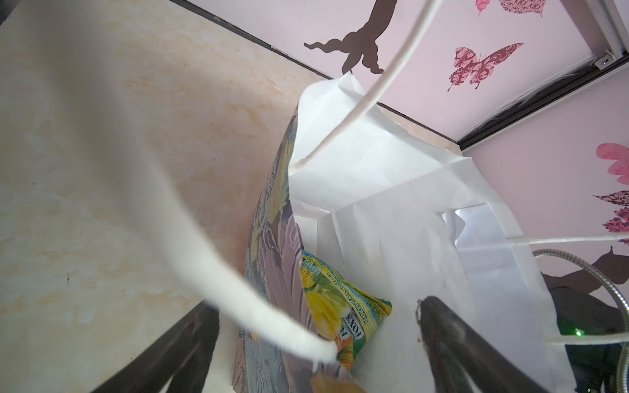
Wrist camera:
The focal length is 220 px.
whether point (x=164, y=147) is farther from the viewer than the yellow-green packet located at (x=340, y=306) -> yes
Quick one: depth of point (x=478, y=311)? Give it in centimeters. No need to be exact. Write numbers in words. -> nineteen centimetres
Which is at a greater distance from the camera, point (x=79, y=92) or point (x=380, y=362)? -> point (x=79, y=92)
